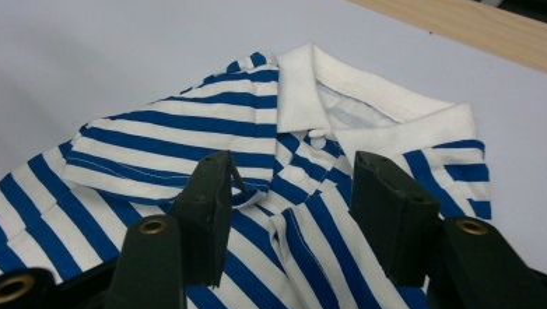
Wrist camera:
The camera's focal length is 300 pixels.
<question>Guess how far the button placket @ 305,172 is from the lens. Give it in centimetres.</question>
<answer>17.0 centimetres</answer>
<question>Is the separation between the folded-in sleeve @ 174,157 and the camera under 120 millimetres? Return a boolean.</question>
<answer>false</answer>
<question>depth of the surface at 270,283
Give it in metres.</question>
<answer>0.142 metres</answer>
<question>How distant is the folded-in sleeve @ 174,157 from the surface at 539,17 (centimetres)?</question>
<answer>162.2 centimetres</answer>
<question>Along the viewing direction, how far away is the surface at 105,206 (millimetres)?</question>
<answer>167 millimetres</answer>
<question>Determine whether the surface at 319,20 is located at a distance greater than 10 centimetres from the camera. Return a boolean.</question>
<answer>true</answer>
